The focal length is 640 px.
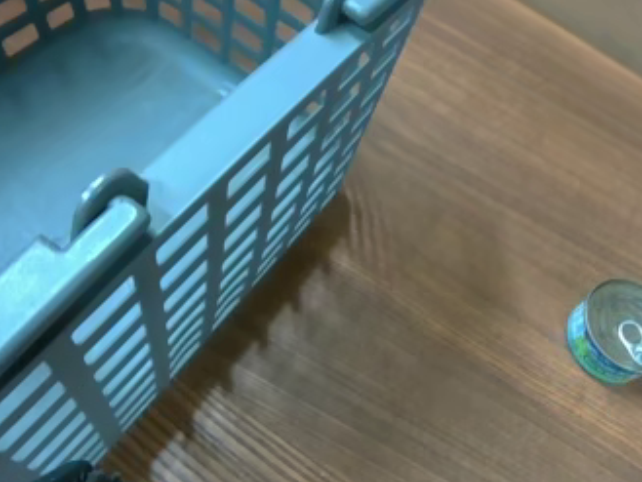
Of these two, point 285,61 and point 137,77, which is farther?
point 137,77

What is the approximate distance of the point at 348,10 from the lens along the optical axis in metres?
0.20

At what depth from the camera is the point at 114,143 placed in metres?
0.47

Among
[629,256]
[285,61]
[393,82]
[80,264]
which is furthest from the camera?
[393,82]

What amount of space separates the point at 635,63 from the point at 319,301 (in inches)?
17.39

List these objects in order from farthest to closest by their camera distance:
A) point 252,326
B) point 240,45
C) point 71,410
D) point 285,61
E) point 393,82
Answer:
1. point 393,82
2. point 240,45
3. point 252,326
4. point 71,410
5. point 285,61

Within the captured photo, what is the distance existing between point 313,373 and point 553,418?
0.573 feet

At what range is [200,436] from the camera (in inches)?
15.84

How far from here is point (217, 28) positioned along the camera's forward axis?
0.48 metres

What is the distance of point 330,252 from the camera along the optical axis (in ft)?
1.56

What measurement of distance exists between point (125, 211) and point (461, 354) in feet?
1.12

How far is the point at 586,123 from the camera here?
1.897ft

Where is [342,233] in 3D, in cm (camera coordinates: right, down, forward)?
(1.8, -0.6, 48.6)

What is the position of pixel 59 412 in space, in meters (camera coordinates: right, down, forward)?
(-0.091, 0.061, 0.238)

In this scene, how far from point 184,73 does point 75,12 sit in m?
0.08

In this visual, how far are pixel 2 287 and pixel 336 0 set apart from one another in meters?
0.12

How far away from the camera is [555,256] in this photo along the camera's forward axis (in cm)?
49.9

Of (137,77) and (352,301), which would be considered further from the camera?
(137,77)

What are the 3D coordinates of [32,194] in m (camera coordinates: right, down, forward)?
(-0.182, -0.029, 0.440)

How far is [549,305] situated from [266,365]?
0.22 meters

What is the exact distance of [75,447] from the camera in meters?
0.29

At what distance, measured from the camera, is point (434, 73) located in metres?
0.58

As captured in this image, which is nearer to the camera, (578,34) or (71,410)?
(71,410)
